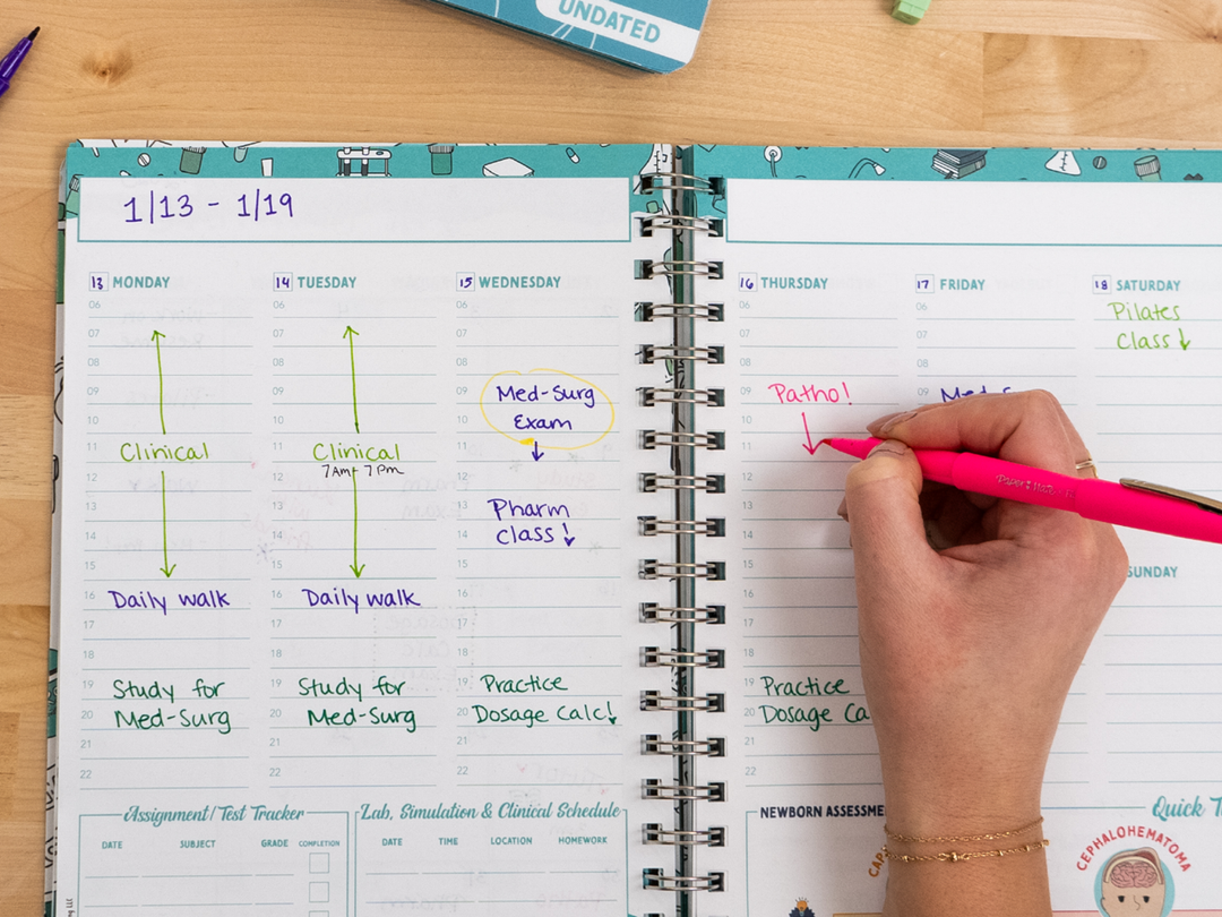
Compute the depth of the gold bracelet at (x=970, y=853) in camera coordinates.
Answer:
17.2 inches
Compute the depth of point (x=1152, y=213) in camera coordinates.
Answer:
19.4 inches
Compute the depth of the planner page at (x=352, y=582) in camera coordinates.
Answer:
19.0 inches
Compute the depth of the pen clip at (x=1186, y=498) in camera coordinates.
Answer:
16.4 inches
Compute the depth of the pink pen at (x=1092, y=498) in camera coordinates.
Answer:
16.6 inches
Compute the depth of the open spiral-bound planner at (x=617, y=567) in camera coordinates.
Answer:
19.1 inches
